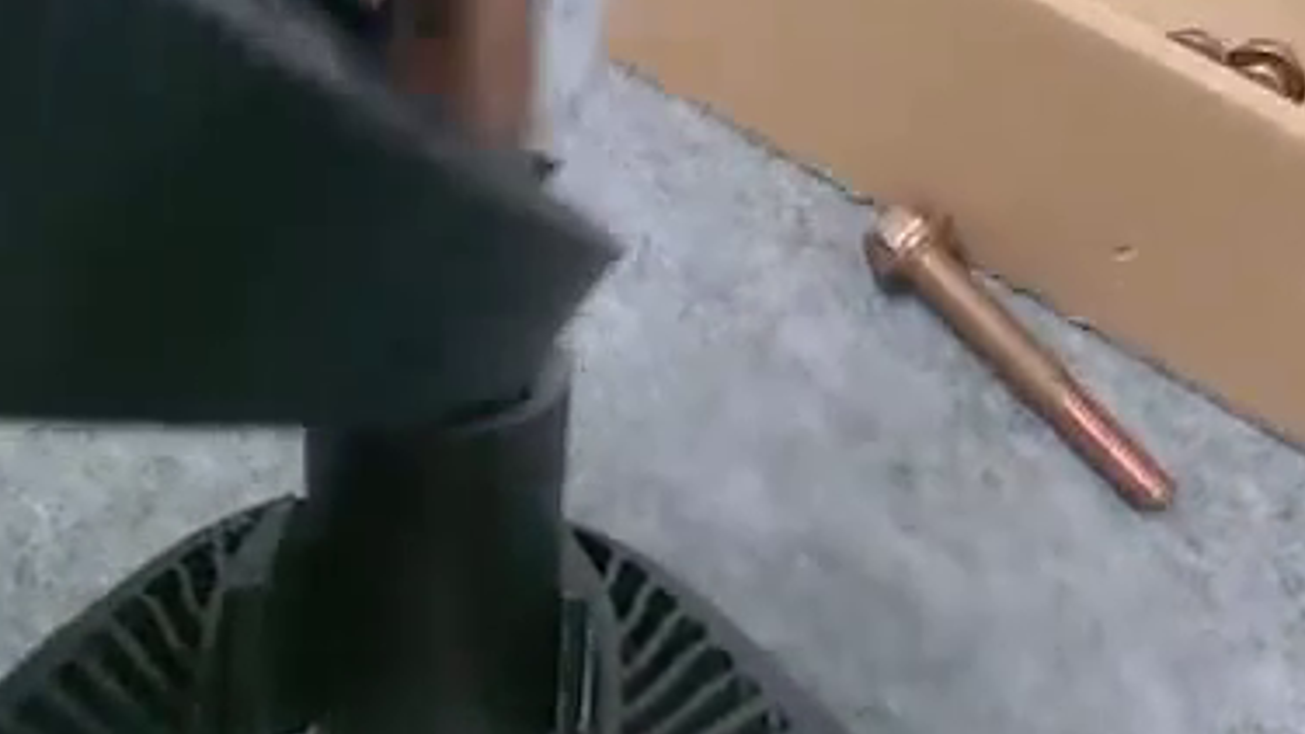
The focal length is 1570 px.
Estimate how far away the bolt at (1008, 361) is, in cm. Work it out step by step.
Physical span ~ 7.5 cm
Edges: (878, 213), (1140, 511)
Apparent span = sqrt((1140 - 878)**2 + (511 - 213)**2) = 397 px
Distance from the camera = focal length * physical span / apparent span = 1570 * 7.5 / 397 = 29.7 cm
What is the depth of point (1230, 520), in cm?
30.4
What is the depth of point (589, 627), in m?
0.118
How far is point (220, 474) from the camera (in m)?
0.270
